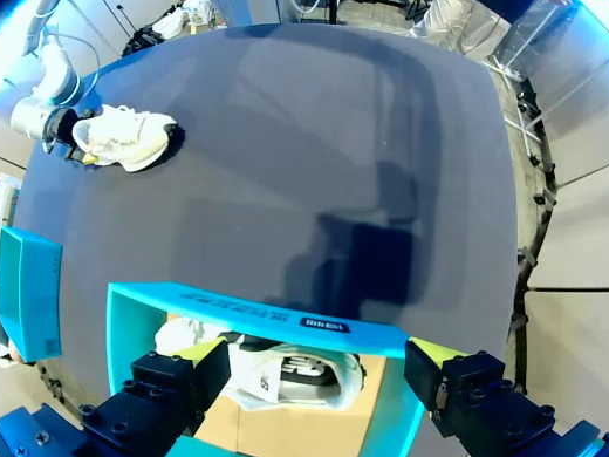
What depth does the camera see the spot at (443, 104) at? Tell me briefly. -> Somewhere near 39.6 cm.
What is the depth value of the spot at (308, 66)? Tell me briefly. -> I'd say 43.0 cm.
Compute the norm of the vector from the spot at (358, 275) to the spot at (303, 86). Tell me briefly. -> Estimated: 35.8 cm.
How much more depth does the spot at (409, 118) have than the spot at (244, 435)? Tell me briefly. -> It's 9.3 cm farther away.
Next: the spot at (303, 86) or the spot at (358, 275), which is closer to the camera? Tell me briefly. -> The spot at (358, 275) is closer to the camera.
What's the distance from my viewpoint to the spot at (255, 73)? Tell me briefly. -> 43.6 cm or so.
How far does the spot at (409, 118) sit from the spot at (443, 104)? Tell me briefly. -> The distance is about 10.0 cm.
